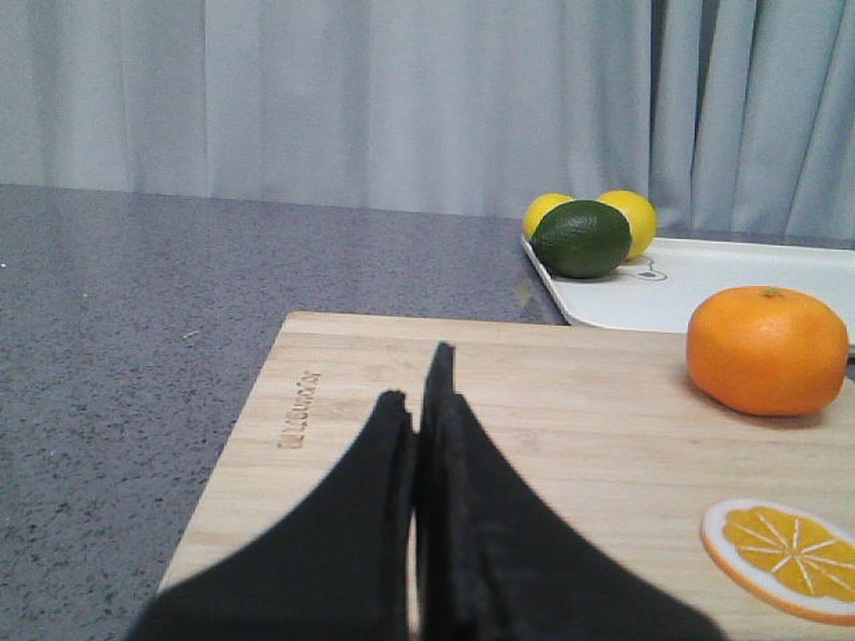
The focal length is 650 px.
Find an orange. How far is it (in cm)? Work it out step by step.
Location: (767, 351)
Edge pixels: (768, 286), (768, 415)
Size in pixels = 415 − 286 = 129 px
Real size ≈ 6.6 cm
Distance from the camera = focal length × real size / size in pixels = 650 × 6.6 / 129 = 33.3 cm
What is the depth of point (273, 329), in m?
0.425
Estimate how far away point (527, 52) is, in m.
0.729
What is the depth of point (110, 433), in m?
0.299
